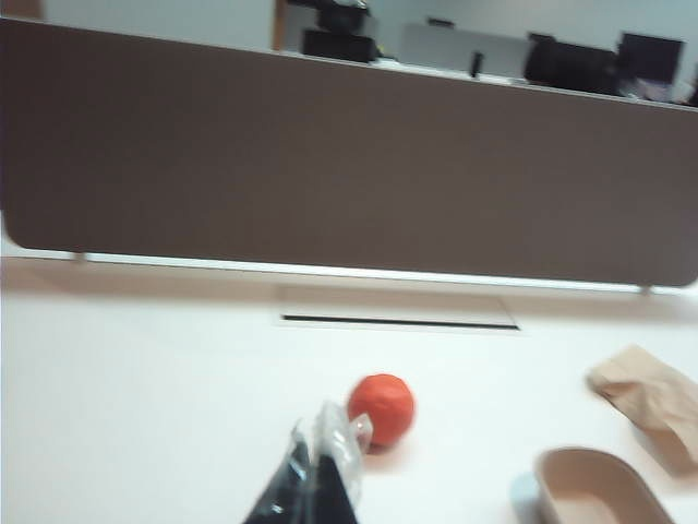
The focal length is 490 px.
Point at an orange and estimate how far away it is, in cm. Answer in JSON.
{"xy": [384, 397], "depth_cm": 50.3}
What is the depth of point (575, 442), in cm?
57.8
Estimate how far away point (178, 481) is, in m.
0.464
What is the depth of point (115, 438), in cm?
49.8
